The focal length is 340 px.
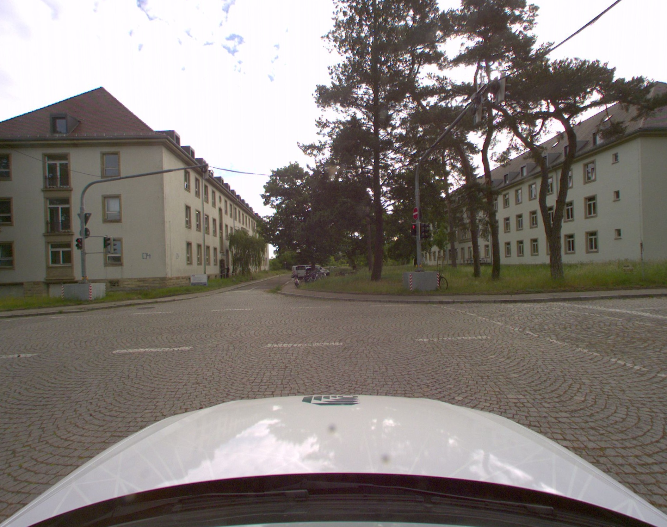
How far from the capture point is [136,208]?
88.3 ft

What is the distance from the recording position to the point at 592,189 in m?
35.0

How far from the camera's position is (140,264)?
2689 centimetres

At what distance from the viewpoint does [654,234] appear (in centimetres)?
2969

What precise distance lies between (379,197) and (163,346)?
66.8 ft

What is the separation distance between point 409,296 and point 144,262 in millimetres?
21596

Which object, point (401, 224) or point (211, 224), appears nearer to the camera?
point (401, 224)

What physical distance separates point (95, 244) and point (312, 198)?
714 inches

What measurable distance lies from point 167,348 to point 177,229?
84.2 ft

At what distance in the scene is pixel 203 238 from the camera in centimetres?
3674

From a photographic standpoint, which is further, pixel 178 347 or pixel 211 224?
pixel 211 224

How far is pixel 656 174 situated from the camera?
29.8 metres

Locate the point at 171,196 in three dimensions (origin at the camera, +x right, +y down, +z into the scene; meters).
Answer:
(-13.83, -5.64, 28.64)

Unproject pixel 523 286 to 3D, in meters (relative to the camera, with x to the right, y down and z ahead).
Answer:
(8.68, 1.06, 15.96)

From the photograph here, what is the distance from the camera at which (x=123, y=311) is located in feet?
45.5

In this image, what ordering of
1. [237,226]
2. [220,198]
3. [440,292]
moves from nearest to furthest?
1. [440,292]
2. [220,198]
3. [237,226]

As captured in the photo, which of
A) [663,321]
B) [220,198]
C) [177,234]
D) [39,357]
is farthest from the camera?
[220,198]

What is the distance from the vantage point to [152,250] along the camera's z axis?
1062 inches

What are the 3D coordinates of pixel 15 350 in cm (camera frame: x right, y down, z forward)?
(-658, 177, 687)

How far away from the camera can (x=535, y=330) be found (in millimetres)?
7417

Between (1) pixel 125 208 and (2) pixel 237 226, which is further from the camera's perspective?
(2) pixel 237 226

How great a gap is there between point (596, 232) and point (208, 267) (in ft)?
137

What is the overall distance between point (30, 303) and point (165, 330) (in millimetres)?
12619
